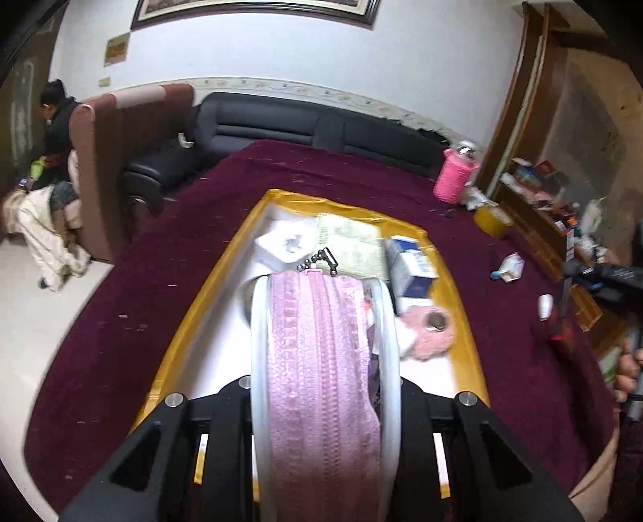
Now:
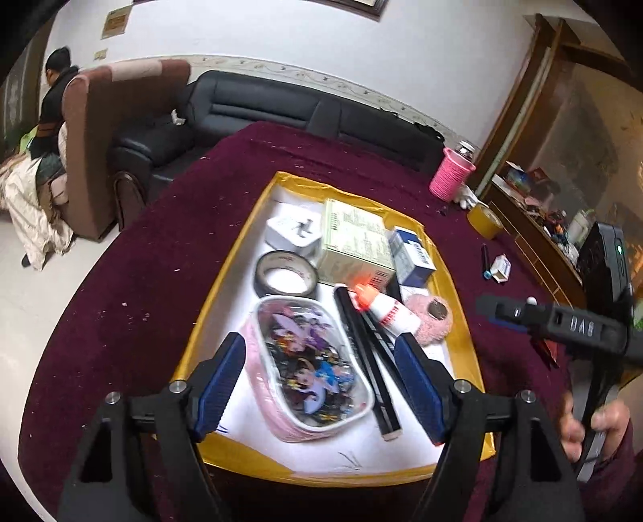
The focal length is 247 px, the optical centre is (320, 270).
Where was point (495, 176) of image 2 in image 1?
[504, 174]
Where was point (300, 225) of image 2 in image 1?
[289, 241]
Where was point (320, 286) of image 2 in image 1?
hidden
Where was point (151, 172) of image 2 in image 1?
[162, 194]
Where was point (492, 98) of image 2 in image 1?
[492, 96]
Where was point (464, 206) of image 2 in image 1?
[471, 207]
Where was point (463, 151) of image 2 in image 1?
[464, 150]
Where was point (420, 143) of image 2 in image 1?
[425, 148]
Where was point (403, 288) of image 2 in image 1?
[401, 300]
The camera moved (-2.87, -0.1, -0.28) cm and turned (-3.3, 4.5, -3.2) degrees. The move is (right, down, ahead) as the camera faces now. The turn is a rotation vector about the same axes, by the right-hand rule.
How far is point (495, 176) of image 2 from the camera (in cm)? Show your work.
Match in image 1: (504, 174)
Lens distortion: too large to triangulate
Depth: about 126.0 cm
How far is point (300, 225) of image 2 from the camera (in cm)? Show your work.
Match in image 1: (289, 241)
Lens distortion: small
With the camera's turn undone = (289, 241) rotated by (3.3, -4.5, 3.2) degrees = (271, 224)
Disparity in x = 271 - 300 = -29 px
Pixels from centre = 271 - 320 = -49 px
Depth = (focal length * move right - pixels from centre * move ahead) / disparity = (247 * (-2.87) - (-49) * (-0.28)) / (-29) = (-708.89 - 13.72) / (-29) = -722.61 / (-29) = 24.9 cm
